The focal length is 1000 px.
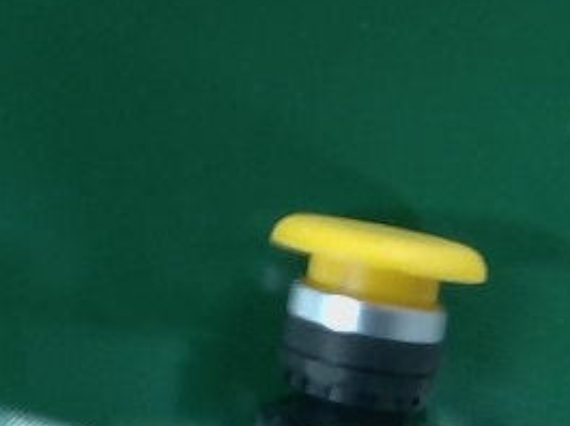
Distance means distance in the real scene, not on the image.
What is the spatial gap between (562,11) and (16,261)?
116mm

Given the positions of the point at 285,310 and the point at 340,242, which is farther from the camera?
the point at 285,310

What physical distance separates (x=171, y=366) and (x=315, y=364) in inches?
1.29

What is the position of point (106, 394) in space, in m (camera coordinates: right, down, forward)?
(-0.034, 0.034, 0.189)

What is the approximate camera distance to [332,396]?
0.560 feet

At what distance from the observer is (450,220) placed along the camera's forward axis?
0.196 m

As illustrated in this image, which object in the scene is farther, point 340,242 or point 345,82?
point 345,82

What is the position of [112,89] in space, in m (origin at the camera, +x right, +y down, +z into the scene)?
(-0.032, -0.023, 0.187)

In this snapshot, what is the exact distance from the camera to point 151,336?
190 millimetres

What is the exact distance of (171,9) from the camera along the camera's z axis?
0.615ft

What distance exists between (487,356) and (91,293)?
0.078 m

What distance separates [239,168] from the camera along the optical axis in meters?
0.190

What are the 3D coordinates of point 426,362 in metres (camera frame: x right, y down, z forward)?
(0.024, 0.026, 0.173)

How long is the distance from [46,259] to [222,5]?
0.192 ft

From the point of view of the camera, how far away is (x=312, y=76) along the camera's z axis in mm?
192

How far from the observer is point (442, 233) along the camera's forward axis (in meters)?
0.196

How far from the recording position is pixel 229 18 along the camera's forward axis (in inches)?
7.44

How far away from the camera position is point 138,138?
0.188 meters

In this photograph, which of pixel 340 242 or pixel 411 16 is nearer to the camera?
pixel 340 242

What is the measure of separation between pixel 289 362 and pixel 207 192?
0.036 m

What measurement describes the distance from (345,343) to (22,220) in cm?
6.5
